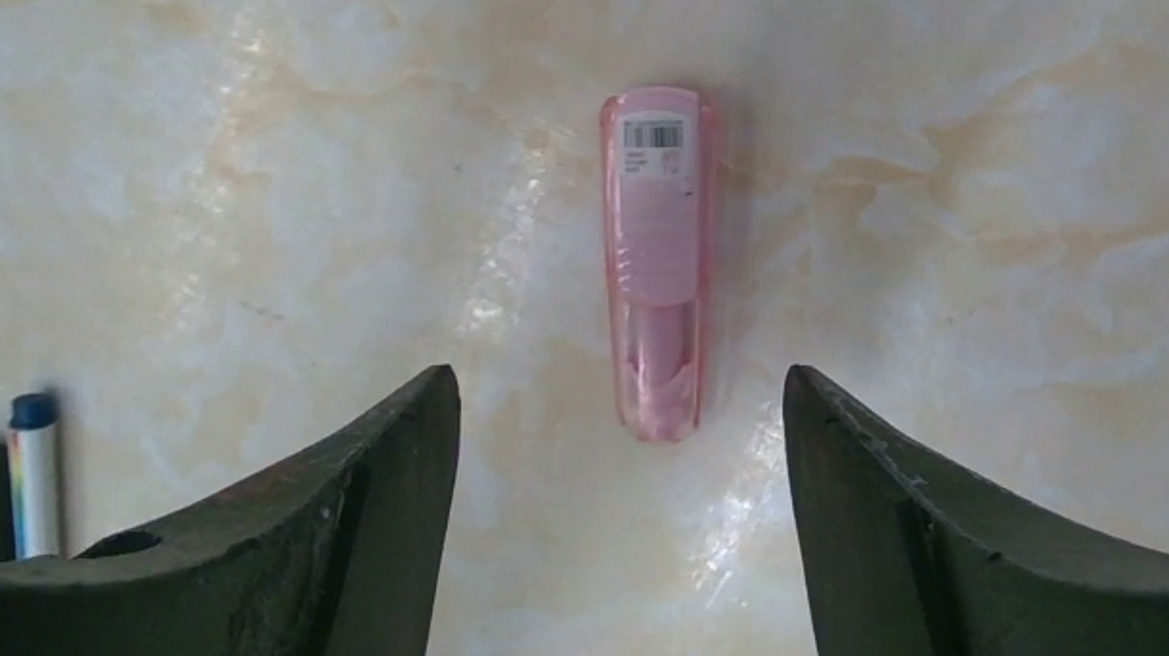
> How far does the pink highlighter extend at its longest, in centimeters? Number only.
8.4
> Could a parallel gripper set to 6 centimetres close around the pink highlighter? (yes/no)
Yes
